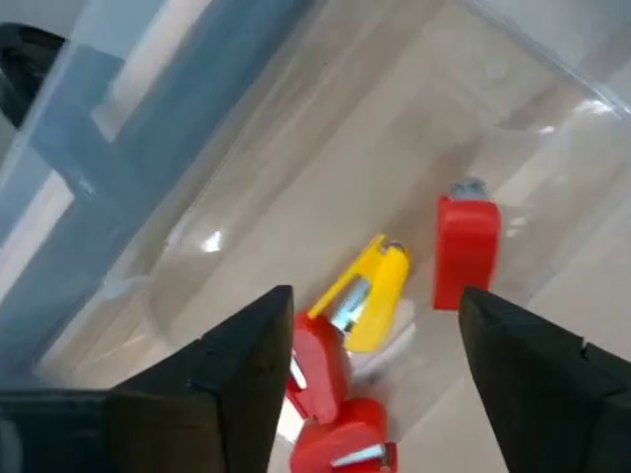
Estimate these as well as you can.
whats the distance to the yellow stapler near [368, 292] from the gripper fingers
My estimate: 33 millimeters.
